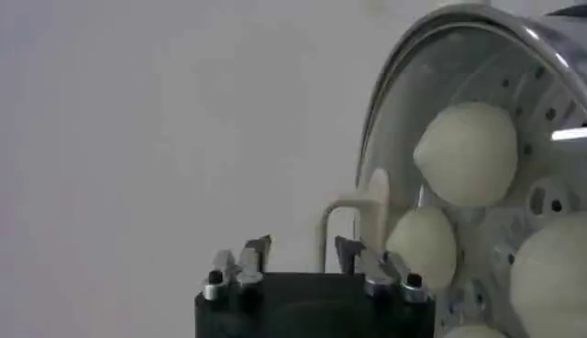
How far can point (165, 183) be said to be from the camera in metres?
0.508

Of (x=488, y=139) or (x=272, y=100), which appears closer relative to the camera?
(x=488, y=139)

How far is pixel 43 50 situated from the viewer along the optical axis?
49.3cm

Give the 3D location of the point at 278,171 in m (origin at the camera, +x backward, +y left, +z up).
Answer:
(-0.507, 0.022, -0.003)

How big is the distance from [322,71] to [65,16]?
428 mm

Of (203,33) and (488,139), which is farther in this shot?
(203,33)

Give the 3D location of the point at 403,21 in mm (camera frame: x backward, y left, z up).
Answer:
(-495, -184, 243)

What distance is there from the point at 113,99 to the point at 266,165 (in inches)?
10.88

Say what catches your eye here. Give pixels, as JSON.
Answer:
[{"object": "pale handle", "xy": [372, 207]}, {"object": "glass", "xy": [467, 152]}]

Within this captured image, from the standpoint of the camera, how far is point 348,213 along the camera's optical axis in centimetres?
51.5

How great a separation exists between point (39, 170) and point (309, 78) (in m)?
0.478

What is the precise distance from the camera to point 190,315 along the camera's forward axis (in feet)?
1.715

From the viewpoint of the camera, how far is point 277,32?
1.621 ft

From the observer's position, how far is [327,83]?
49.9cm

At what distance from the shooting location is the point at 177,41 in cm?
49.3

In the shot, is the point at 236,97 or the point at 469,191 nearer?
the point at 469,191

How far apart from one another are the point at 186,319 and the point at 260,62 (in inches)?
17.91

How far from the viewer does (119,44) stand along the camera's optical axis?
493 mm
